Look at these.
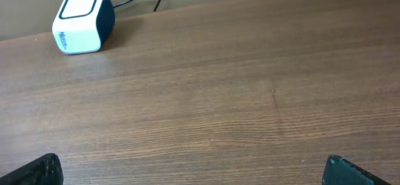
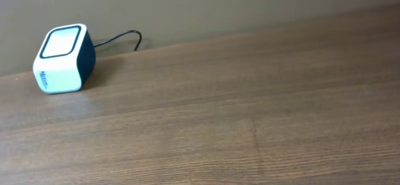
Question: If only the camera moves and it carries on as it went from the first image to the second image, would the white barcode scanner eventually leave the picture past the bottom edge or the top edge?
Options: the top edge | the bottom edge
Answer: the bottom edge

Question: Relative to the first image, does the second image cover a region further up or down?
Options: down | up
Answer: up

